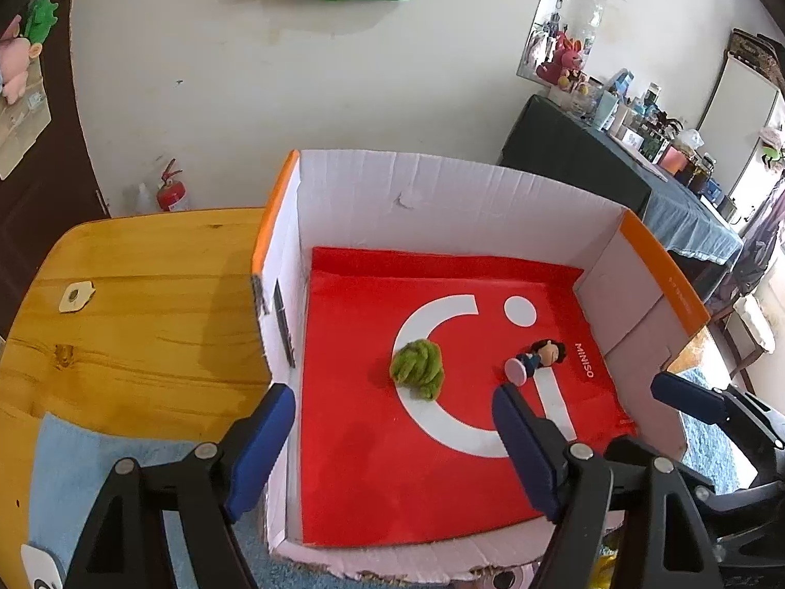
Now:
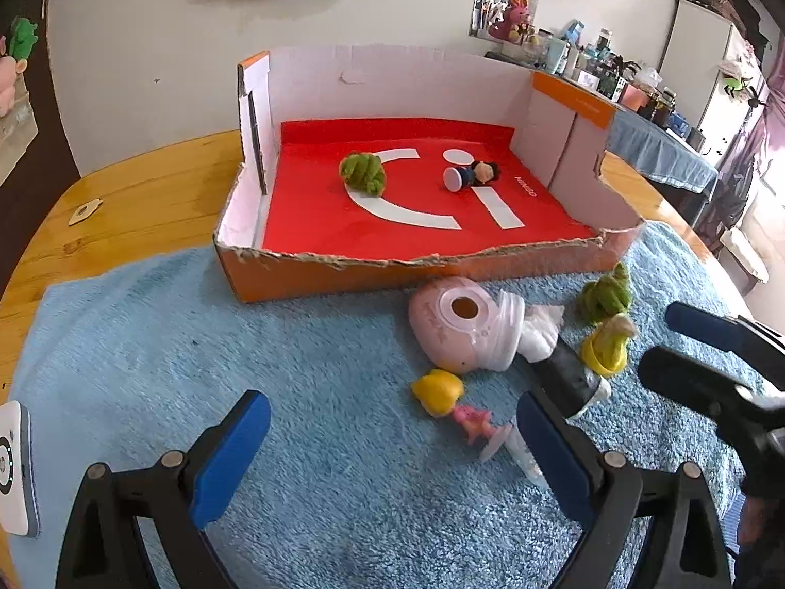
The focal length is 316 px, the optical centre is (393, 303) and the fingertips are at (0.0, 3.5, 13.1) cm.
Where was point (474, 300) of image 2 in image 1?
[515, 572]
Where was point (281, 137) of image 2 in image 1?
[311, 264]
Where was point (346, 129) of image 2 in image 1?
[393, 263]
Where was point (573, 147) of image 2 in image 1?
[646, 328]
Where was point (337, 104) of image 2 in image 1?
[385, 232]
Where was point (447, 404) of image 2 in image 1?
out of view
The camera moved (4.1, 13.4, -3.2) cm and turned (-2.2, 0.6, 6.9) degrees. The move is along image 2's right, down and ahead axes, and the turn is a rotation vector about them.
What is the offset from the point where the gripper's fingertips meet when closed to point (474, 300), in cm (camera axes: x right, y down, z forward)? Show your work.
In image 1: (515, 572)
Lens distortion: too large to triangulate
Depth by eye ≈ 15.3 cm
Right of the camera ≈ 4.1 cm
Down from the camera ≈ -0.2 cm
From the fingertips = (right, down, depth) − fingertips = (4.1, -0.2, 15.3) − (0.0, 3.5, 13.1) = (4.1, -3.7, 2.2) cm
Is that point where the fingertips would close? no
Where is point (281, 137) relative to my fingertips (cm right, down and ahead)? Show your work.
In image 1: (311, 264)
Lens distortion: too large to triangulate
Depth by eye ≈ 27.0 cm
Right of the camera ≈ -11.1 cm
Down from the camera ≈ -16.6 cm
From the fingertips = (right, down, depth) − fingertips = (-11.1, -16.6, 27.0) − (0.0, 3.5, 13.1) = (-11.1, -20.1, 13.9) cm
Is that point where the fingertips would close? no
